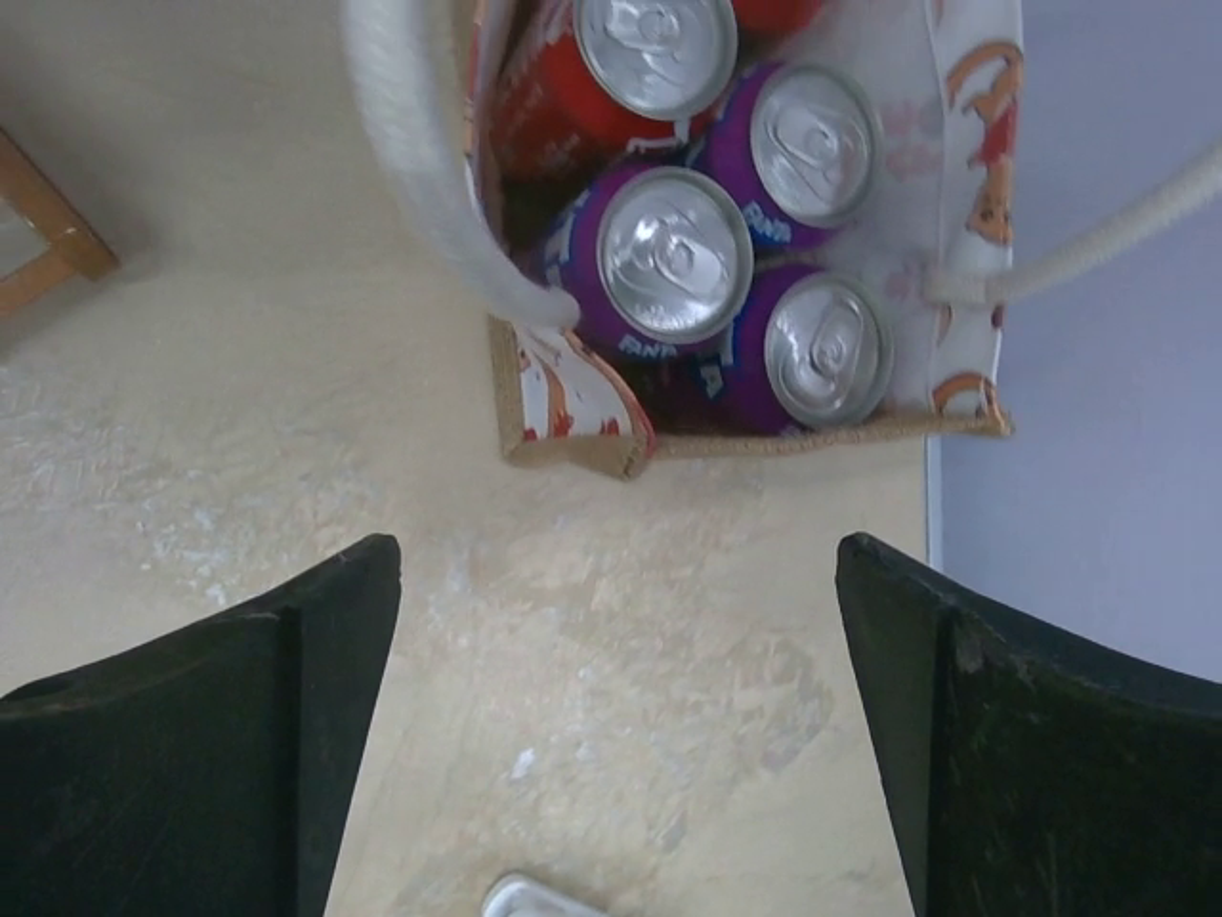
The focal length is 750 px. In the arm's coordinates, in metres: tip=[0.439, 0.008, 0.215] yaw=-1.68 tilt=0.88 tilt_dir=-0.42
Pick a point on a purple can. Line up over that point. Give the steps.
Purple can: at (791, 142)
Where the gripper would land: (466, 477)
Offset right in the picture ≈ 0.091 m
Offset up in the picture ≈ 0.118 m
Picture right, in the arm's axes = (cos(yaw), sin(yaw)) = (cos(-1.68), sin(-1.68)) = (-0.109, -0.994)
Picture up, in the arm's axes = (-sin(yaw), cos(yaw)) = (0.994, -0.109)
Move = offset right × picture right + offset up × picture up = 0.091 × (-0.109, -0.994) + 0.118 × (0.994, -0.109) = (0.107, -0.103) m
Target = tip + move = (0.439, 0.008) + (0.107, -0.103) = (0.546, -0.095) m
Distance to move = √(0.107² + (-0.103)²) = 0.149 m
Already lined up (within 0.02 m)? 0.149 ≥ 0.02, so no
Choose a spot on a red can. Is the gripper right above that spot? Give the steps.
Red can: at (608, 77)
Where the gripper would land: (466, 477)
Offset right in the picture ≈ 0.026 m
Offset up in the picture ≈ 0.129 m
Picture right, in the arm's axes = (cos(yaw), sin(yaw)) = (cos(-1.68), sin(-1.68)) = (-0.109, -0.994)
Picture up, in the arm's axes = (-sin(yaw), cos(yaw)) = (0.994, -0.109)
Move = offset right × picture right + offset up × picture up = 0.026 × (-0.109, -0.994) + 0.129 × (0.994, -0.109) = (0.125, -0.040) m
Target = tip + move = (0.439, 0.008) + (0.125, -0.040) = (0.564, -0.032) m
Distance to move = √(0.125² + (-0.040)²) = 0.131 m
Lined up (within 0.02 m)? 0.131 ≥ 0.02, so no
